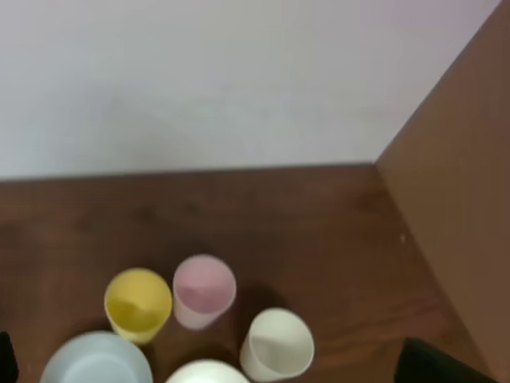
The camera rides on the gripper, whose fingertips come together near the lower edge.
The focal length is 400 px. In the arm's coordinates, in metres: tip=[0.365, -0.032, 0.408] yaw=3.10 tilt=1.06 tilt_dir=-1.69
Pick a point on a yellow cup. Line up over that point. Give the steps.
Yellow cup: at (138, 294)
Going straight down, the gripper lands: below the picture
Error right in the picture ≈ -0.027 m
Error up in the picture ≈ 0.184 m
Picture right, in the arm's axes = (cos(yaw), sin(yaw)) = (cos(3.10), sin(3.10)) = (-0.999, 0.042)
Picture up, in the arm's axes = (-sin(yaw), cos(yaw)) = (-0.042, -0.999)
Move = error right × picture right + error up × picture up = -0.027 × (-0.999, 0.042) + 0.184 × (-0.042, -0.999) = (0.019, -0.185) m
Target = tip + move = (0.365, -0.032) + (0.019, -0.185) = (0.384, -0.217) m
Distance to move = √(0.019² + (-0.185)²) = 0.186 m
Lined up already (within 0.02 m)? 0.186 ≥ 0.02, so no
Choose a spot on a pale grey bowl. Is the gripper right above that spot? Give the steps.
Pale grey bowl: at (97, 381)
Going straight down, the gripper lands: below the picture
Error right in the picture ≈ -0.065 m
Error up in the picture ≈ 0.095 m
Picture right, in the arm's axes = (cos(yaw), sin(yaw)) = (cos(3.10), sin(3.10)) = (-0.999, 0.042)
Picture up, in the arm's axes = (-sin(yaw), cos(yaw)) = (-0.042, -0.999)
Move = error right × picture right + error up × picture up = -0.065 × (-0.999, 0.042) + 0.095 × (-0.042, -0.999) = (0.061, -0.098) m
Target = tip + move = (0.365, -0.032) + (0.061, -0.098) = (0.426, -0.130) m
Distance to move = √(0.061² + (-0.098)²) = 0.115 m
Lined up (within 0.02 m)? 0.115 ≥ 0.02, so no
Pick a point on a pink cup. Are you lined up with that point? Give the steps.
Pink cup: at (204, 278)
Going straight down, the gripper lands: below the picture
Error right in the picture ≈ 0.054 m
Error up in the picture ≈ 0.208 m
Picture right, in the arm's axes = (cos(yaw), sin(yaw)) = (cos(3.10), sin(3.10)) = (-0.999, 0.042)
Picture up, in the arm's axes = (-sin(yaw), cos(yaw)) = (-0.042, -0.999)
Move = error right × picture right + error up × picture up = 0.054 × (-0.999, 0.042) + 0.208 × (-0.042, -0.999) = (-0.063, -0.206) m
Target = tip + move = (0.365, -0.032) + (-0.063, -0.206) = (0.302, -0.238) m
Distance to move = √((-0.063)² + (-0.206)²) = 0.215 m
Lined up (within 0.02 m)? 0.215 ≥ 0.02, so no
